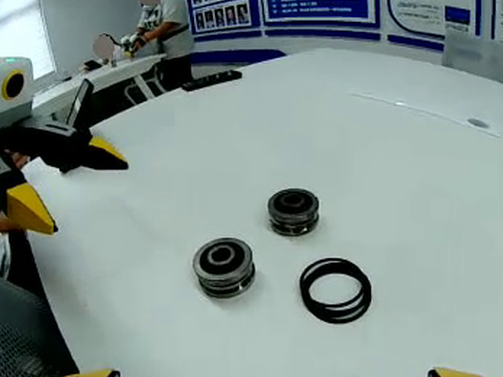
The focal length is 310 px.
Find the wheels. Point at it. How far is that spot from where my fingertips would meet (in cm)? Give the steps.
Where the fingertips would meet: pixel (283, 371), depth ≈ 12.5 cm
Wheels: pixel (225, 267), depth ≈ 19.8 cm
Forward = object depth - fingertip depth = 19.8 - 12.5 = 7.3 cm
Right of the fingertips ≈ -3.6 cm
Down from the fingertips ≈ -3.8 cm
Total distance = √(forward² + right² + down²) = √(7.3² + (-3.6)² + (-3.8)²) = 9.0 cm
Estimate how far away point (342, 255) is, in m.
0.22
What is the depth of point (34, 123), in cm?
21.1
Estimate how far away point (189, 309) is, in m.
0.20
